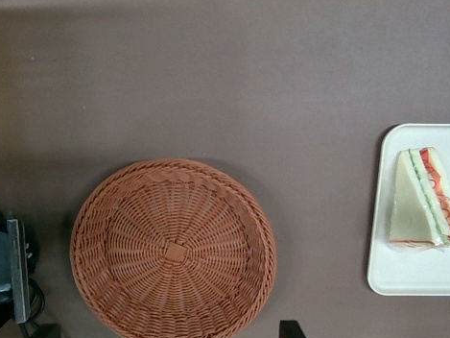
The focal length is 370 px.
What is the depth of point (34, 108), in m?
0.533
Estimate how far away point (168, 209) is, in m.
0.554
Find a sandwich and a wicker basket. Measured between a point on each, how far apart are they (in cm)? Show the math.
Sandwich: pixel (424, 211), depth ≈ 49.1 cm
Wicker basket: pixel (173, 250), depth ≈ 57.0 cm
Difference across the image ≈ 34.8 cm
Depth difference = 57.0 − 49.1 = 7.9 cm
Total distance = √(difference across the image² + depth difference²) = √(34.8² + 7.9²) = 35.7 cm
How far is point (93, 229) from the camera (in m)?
0.539
